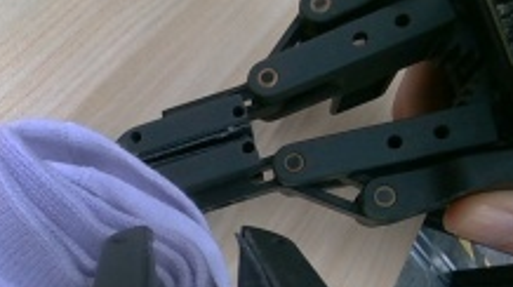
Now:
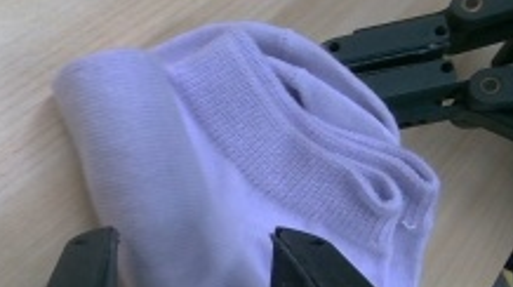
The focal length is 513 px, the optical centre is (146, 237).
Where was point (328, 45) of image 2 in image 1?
[129, 135]
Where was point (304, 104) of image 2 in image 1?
[92, 214]
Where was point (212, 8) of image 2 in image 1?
[10, 101]
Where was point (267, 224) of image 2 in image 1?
out of view
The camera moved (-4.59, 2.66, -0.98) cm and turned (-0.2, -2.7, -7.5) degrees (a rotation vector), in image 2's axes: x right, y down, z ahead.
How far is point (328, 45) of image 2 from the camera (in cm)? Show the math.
Match in image 1: (129, 135)
Lens distortion: small
Corrected for the turn = (129, 135) rotated by (0.2, 2.7, 7.5) degrees = (167, 133)
Disparity in x = 167 - 328 = -161 px
Pixels from centre = 167 - 146 = 21 px
Depth = (focal length * move right - pixels from centre * move ahead) / disparity = (513 * (-4.59) - 21 * (-0.98)) / (-161) = (-2354.67 - (-20.58)) / (-161) = -2334.09 / (-161) = 14.5 cm
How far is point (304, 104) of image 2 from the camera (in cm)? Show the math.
Match in image 1: (92, 214)
Lens distortion: small
Corrected for the turn = (92, 214) rotated by (0.2, 2.7, 7.5) degrees = (120, 207)
Disparity in x = 120 - 304 = -184 px
Pixels from centre = 120 - 146 = -26 px
Depth = (focal length * move right - pixels from centre * move ahead) / disparity = (513 * (-4.59) - (-26) * (-0.98)) / (-184) = (-2354.67 - 25.48) / (-184) = -2380.15 / (-184) = 12.9 cm
